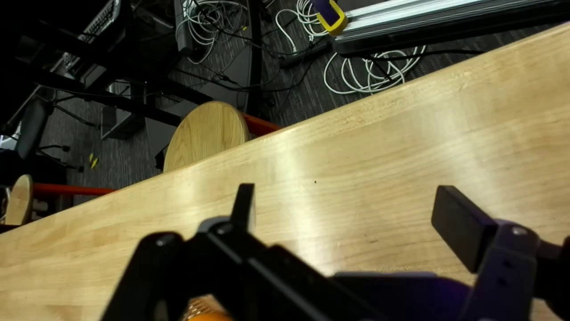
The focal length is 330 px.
Query: the surface at x=338, y=226 or the surface at x=384, y=21 nearer to camera
Result: The surface at x=338, y=226.
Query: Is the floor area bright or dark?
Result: The floor area is dark.
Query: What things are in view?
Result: Wooden table, wooden stools, white cables, black gripper, metal rail, part of an orange object
Query: Give me the range from the camera to the surface at x=502, y=129. Use millimetres. No need to be exact. Don't use digits.
Result: Two hundred two millimetres.
Query: ok so the table @ x=356, y=146 and the surface at x=79, y=125, which one is further away from the camera in this shot
Result: The surface at x=79, y=125.
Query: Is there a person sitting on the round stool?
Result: No, nobody is sitting on it.
Query: Tell me how far into the scene the surface at x=297, y=100 sits, measured from the camera. Use millimetres. No need to be exact. Don't use digits.
Result: One thousand five hundred seventeen millimetres.
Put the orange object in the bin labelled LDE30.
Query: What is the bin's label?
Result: LDE30
